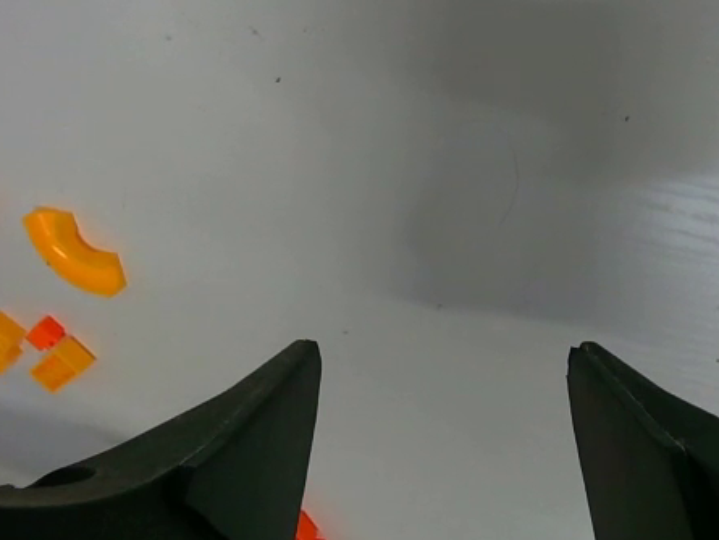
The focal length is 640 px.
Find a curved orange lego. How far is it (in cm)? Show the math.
Pixel: (75, 253)
Edges: (30, 212), (117, 292)
Apparent span = sqrt((117 - 30)^2 + (292 - 212)^2) = 118 px
Actual span ≈ 4.4 cm
Distance = focal length * actual span / apparent span = 640 * 4.4 / 118 = 23.9 cm
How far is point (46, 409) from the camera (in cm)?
33.4
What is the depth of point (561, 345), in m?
0.211
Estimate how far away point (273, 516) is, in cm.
10.8
